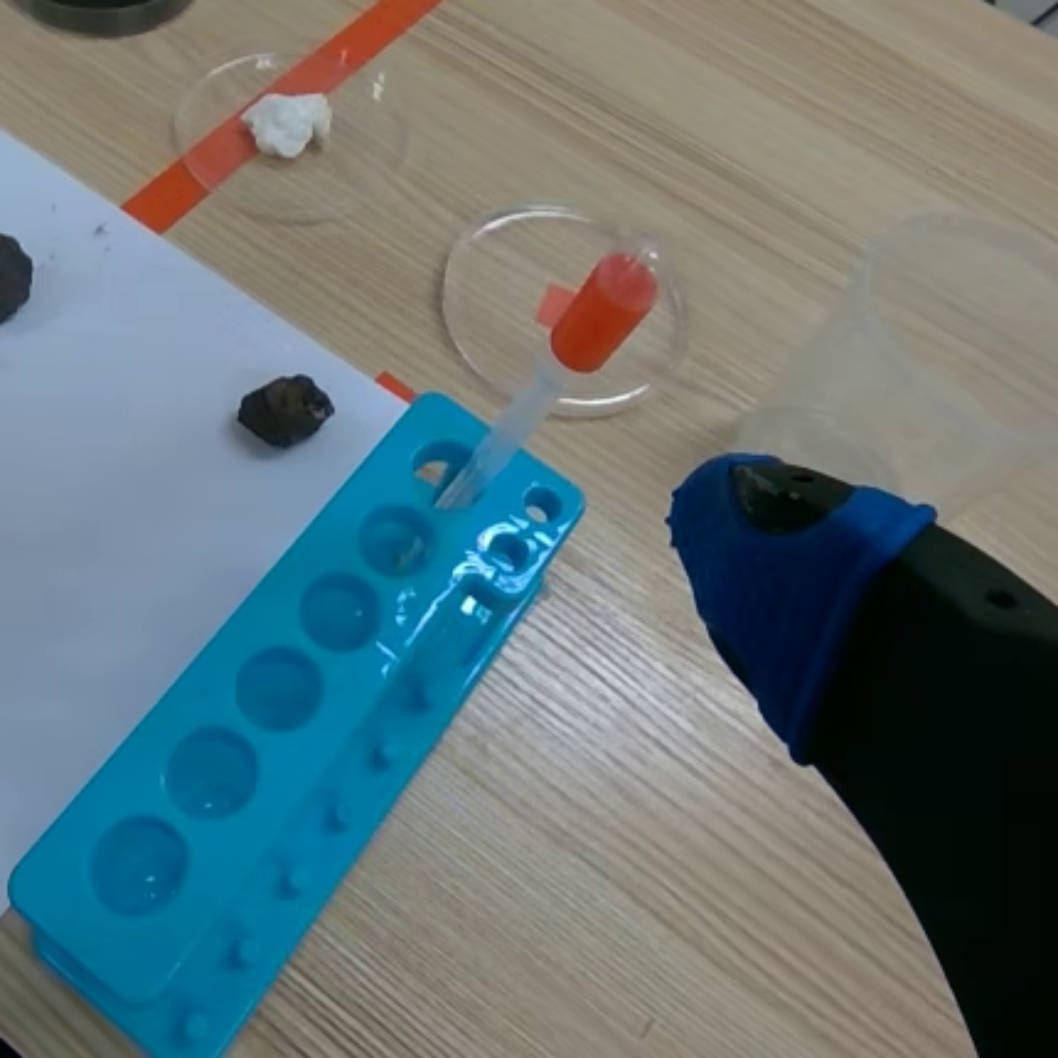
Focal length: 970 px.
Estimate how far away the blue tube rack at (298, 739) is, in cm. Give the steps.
Actual size ≈ 13.0 cm
Edge pixels: (90, 1000), (446, 508)
Size in pixels = √((446 - 90)² + (1000 - 508)²) = 607 px
Distance from the camera = focal length × actual size / size in pixels = 970 × 13.0 / 607 = 20.8 cm
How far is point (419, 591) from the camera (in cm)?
22.9
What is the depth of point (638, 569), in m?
0.321
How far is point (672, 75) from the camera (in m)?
0.435
